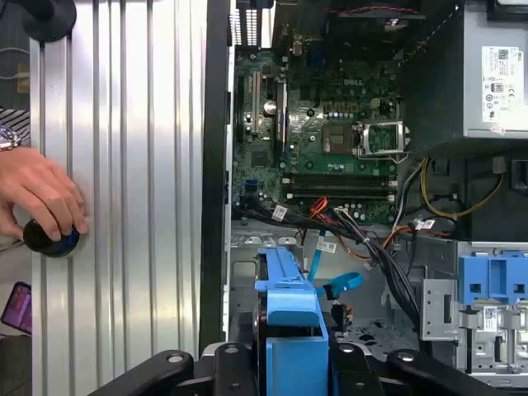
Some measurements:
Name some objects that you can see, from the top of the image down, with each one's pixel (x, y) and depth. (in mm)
1. gray power supply: [465, 87]; 330 mm
2. green motherboard: [299, 138]; 466 mm
3. blue cable: [317, 256]; 425 mm
4. blue drive bracket: [503, 278]; 310 mm
5. blue cable: [333, 289]; 353 mm
6. smartphone: [16, 313]; 612 mm

